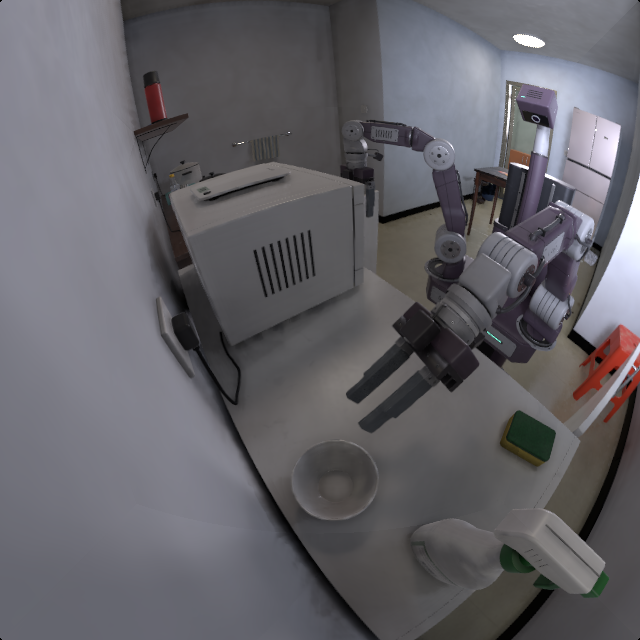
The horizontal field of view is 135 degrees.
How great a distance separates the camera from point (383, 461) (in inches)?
14.61

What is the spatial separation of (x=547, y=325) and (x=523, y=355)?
11.1 centimetres

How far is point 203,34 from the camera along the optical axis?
1.257 meters

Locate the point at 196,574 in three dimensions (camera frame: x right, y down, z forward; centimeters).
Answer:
(-5.2, 10.6, 6.9)

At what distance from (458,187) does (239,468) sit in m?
0.817

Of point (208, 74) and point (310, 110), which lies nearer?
point (208, 74)

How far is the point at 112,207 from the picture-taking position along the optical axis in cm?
22.0

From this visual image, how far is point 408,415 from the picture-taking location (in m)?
0.424

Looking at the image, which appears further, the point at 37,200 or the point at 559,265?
the point at 559,265

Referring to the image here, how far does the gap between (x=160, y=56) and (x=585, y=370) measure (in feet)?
13.354

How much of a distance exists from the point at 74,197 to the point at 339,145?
326.1 cm

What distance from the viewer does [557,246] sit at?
27.9cm

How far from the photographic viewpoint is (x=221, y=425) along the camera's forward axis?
0.371 m

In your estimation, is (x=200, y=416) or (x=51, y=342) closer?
(x=51, y=342)

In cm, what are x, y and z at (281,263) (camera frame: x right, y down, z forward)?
(-7.3, -10.8, 50.7)

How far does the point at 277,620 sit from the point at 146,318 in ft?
0.893

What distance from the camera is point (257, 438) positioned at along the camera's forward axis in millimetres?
415

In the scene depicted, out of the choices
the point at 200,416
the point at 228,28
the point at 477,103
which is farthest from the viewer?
the point at 477,103

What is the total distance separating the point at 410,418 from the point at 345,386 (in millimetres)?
130

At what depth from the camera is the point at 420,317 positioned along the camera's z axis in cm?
29.1

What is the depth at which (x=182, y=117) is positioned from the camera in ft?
2.620

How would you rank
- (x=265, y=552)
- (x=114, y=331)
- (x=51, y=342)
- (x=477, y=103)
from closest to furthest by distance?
(x=51, y=342) < (x=114, y=331) < (x=265, y=552) < (x=477, y=103)

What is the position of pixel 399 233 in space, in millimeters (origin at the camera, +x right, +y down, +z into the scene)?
(813, -885, 2606)
